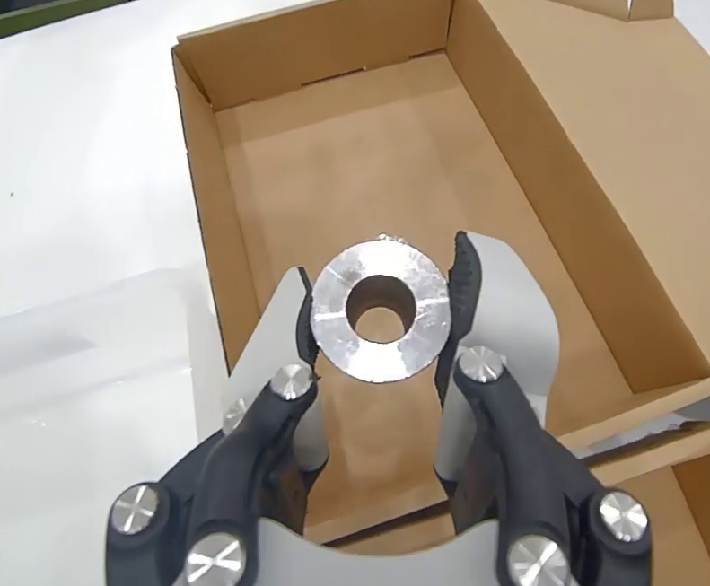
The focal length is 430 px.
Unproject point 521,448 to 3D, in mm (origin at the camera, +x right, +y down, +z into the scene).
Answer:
(28, 27, 73)

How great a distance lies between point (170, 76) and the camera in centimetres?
37.7

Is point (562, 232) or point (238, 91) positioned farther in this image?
point (238, 91)

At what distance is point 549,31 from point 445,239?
0.583ft

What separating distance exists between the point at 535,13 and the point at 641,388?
0.280 m

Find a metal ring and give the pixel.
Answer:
(328, 329)

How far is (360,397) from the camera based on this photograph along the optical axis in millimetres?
261

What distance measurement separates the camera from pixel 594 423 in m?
0.187

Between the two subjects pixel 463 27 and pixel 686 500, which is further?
pixel 463 27

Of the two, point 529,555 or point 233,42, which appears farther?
point 233,42

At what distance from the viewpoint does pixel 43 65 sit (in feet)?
1.303

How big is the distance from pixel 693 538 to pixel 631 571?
0.227 m

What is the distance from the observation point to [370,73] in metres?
0.351

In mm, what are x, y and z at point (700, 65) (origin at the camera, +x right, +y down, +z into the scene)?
(319, -211, 346)

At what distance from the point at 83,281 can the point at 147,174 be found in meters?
0.092

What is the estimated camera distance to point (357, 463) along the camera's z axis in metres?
0.247

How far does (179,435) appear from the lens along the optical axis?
0.269 m

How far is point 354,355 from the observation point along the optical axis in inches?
4.29
